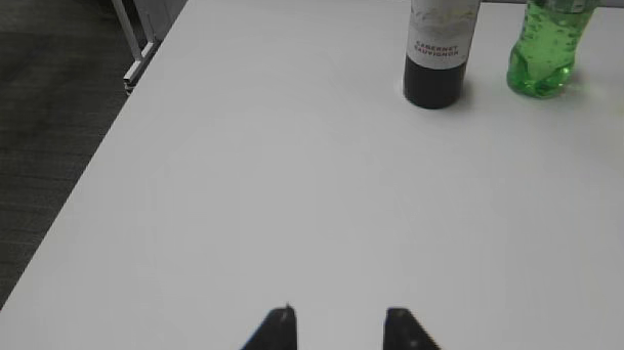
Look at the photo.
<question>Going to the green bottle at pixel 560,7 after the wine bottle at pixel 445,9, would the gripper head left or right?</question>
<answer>Right.</answer>
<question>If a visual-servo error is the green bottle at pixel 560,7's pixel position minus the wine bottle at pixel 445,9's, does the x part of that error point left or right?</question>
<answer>Right.</answer>
